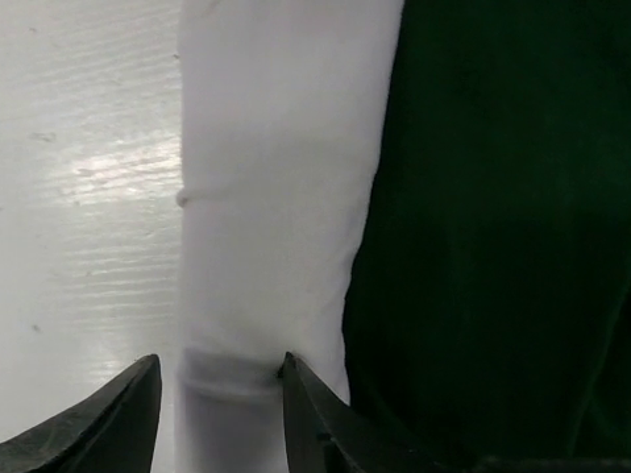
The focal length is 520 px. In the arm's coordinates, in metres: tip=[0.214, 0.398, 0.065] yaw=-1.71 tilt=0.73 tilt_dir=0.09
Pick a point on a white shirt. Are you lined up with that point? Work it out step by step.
White shirt: pixel (268, 232)
Spot straight below the gripper: (243, 345)
Offset right in the picture ~ 0.009 m
Offset up in the picture ~ 0.040 m
Picture right, in the arm's axes = (cos(yaw), sin(yaw)) = (cos(-1.71), sin(-1.71)) = (-0.139, -0.990)
Picture up, in the arm's axes = (-sin(yaw), cos(yaw)) = (0.990, -0.139)
Move = offset right * picture right + offset up * picture up = 0.009 * (-0.139, -0.990) + 0.040 * (0.990, -0.139) = (0.038, -0.014) m
New position = tip + move = (0.214, 0.398) + (0.038, -0.014) = (0.252, 0.384) m
Length of the move = sqrt(0.038**2 + (-0.014)**2) = 0.040 m
Lined up (within 0.02 m)? 0.040 >= 0.02, so no
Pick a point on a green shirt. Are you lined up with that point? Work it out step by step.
Green shirt: pixel (505, 219)
Spot straight below the gripper: (243, 345)
Offset right in the picture ~ 0.084 m
Offset up in the picture ~ 0.044 m
Picture right, in the arm's axes = (cos(yaw), sin(yaw)) = (cos(-1.71), sin(-1.71)) = (-0.139, -0.990)
Picture up, in the arm's axes = (-sin(yaw), cos(yaw)) = (0.990, -0.139)
Move = offset right * picture right + offset up * picture up = 0.084 * (-0.139, -0.990) + 0.044 * (0.990, -0.139) = (0.032, -0.089) m
New position = tip + move = (0.214, 0.398) + (0.032, -0.089) = (0.246, 0.309) m
Length of the move = sqrt(0.032**2 + (-0.089)**2) = 0.095 m
Lined up (within 0.02 m)? 0.095 >= 0.02, so no
